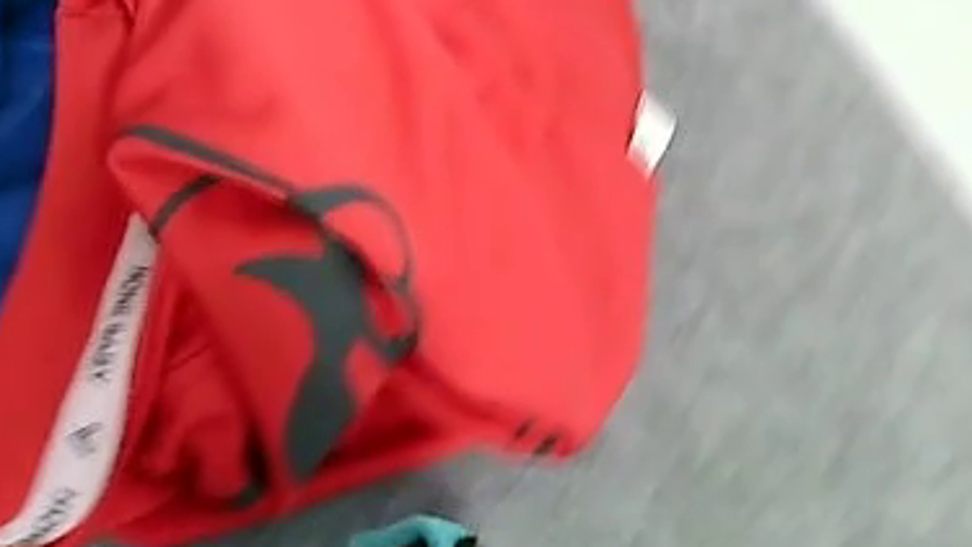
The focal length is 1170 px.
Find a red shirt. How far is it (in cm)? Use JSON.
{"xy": [335, 255], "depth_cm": 19.8}
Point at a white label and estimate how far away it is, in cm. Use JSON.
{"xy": [81, 449], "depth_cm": 19.6}
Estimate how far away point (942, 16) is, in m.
0.366
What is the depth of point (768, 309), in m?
0.310
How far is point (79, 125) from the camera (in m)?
0.206
